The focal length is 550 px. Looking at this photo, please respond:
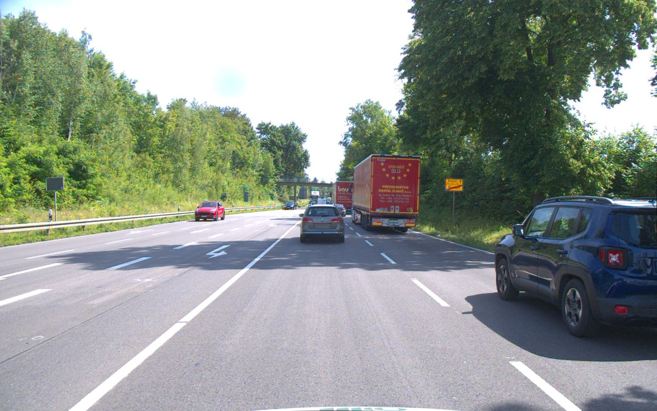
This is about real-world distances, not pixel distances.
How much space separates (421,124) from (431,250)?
30.3m

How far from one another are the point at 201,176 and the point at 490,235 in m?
57.6

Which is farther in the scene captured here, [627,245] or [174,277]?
[174,277]

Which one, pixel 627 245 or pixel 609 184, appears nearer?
pixel 627 245

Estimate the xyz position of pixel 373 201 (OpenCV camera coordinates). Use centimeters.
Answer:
(202, -3, 2841)

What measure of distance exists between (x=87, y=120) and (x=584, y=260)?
165ft

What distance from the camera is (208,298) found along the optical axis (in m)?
9.03

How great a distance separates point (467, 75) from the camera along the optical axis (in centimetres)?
2126

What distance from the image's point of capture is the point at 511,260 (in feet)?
29.6

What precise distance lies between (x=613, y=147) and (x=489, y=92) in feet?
28.2

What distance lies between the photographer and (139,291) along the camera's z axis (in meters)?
9.87

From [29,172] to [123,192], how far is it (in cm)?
1650

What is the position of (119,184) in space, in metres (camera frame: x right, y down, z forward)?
(-19.35, -1.51, 49.79)

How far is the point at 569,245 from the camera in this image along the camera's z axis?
7.09 m

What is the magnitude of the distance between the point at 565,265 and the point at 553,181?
15.5m

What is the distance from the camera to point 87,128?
49898 mm

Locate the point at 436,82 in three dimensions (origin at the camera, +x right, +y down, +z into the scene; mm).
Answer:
(4128, -4584, 22190)

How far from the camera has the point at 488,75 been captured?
2273 centimetres

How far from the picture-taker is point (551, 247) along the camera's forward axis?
752 cm

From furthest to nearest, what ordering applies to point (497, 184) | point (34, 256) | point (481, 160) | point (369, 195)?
point (481, 160), point (497, 184), point (369, 195), point (34, 256)

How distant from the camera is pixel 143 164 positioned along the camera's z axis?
59005 millimetres

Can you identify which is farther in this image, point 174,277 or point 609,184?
point 609,184

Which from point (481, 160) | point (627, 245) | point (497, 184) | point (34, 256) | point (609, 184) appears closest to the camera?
point (627, 245)
